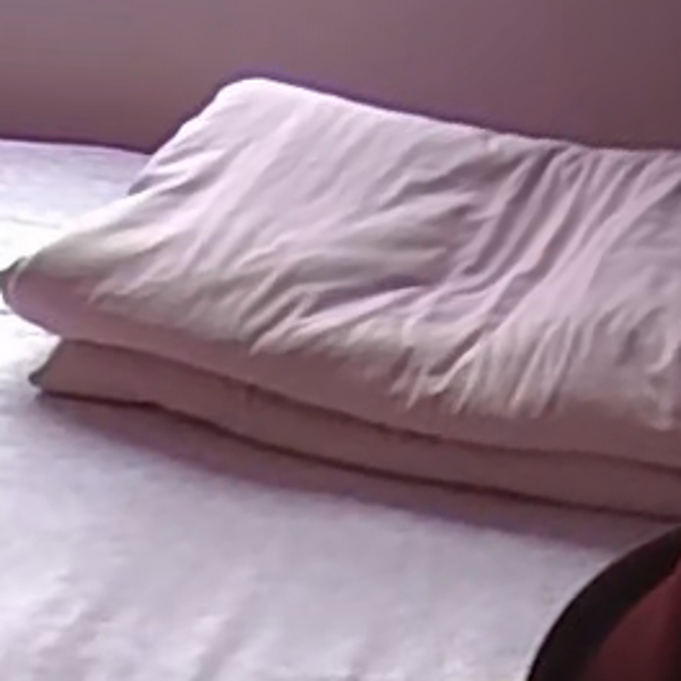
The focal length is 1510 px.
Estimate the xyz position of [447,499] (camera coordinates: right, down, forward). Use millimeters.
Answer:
(74, 109, 1036)

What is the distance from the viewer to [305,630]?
0.949 m

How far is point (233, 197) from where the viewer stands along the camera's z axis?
1239 millimetres

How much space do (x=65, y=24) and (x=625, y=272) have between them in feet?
2.635

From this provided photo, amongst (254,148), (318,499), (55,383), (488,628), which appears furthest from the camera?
(254,148)

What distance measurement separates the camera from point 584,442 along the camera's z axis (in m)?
1.001

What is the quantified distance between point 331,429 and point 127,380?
0.167m

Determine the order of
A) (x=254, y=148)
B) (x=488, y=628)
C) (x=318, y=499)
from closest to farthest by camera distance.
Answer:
(x=488, y=628), (x=318, y=499), (x=254, y=148)

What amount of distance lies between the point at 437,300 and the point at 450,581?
25.3 cm

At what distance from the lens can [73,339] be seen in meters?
1.160

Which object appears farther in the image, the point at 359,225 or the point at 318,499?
the point at 359,225

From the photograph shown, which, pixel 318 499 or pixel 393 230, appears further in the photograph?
pixel 393 230

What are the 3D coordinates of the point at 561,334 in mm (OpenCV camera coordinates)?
(157, -4, 1080)

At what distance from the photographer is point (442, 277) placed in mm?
1195

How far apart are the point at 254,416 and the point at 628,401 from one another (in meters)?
0.274

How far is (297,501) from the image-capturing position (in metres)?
1.065

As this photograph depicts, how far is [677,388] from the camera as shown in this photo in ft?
3.286

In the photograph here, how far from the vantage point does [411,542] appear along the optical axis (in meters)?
1.022

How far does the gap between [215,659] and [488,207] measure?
1.688 ft

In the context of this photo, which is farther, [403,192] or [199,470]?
[403,192]

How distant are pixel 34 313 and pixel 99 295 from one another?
6.5cm

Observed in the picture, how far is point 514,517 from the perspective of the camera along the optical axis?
40.24 inches

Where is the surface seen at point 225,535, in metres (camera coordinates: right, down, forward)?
(-0.079, 0.133, 1.031)
